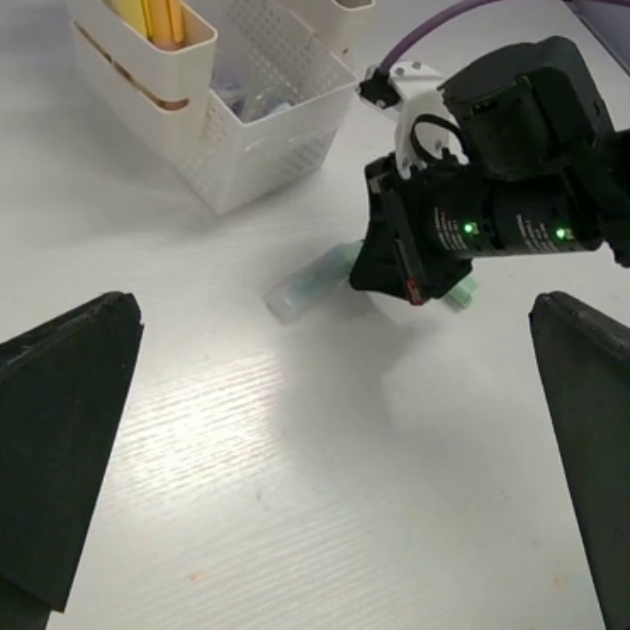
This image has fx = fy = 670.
Question: Is the cream-white organizer seen at (236,162) further left than the gripper is? Write 1 for yes and 0 for no.
Answer: 1

Question: From the fingertips, how far forward (along the gripper axis) is the cream-white organizer seen at (236,162)?
Answer: 25.5 centimeters

